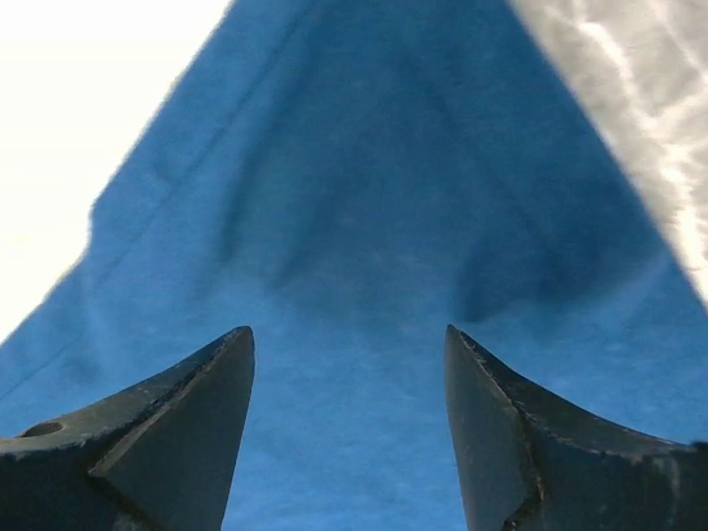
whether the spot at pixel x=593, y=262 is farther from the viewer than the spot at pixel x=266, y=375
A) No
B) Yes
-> A) No
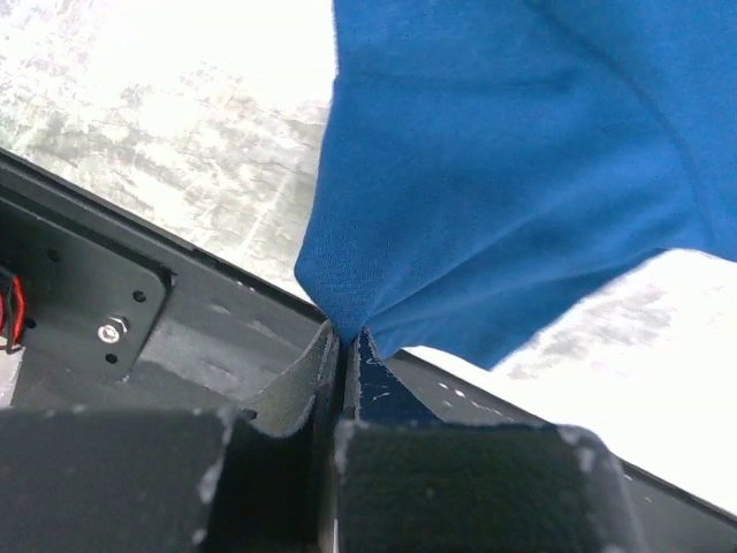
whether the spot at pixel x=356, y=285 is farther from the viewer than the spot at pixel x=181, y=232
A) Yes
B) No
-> B) No
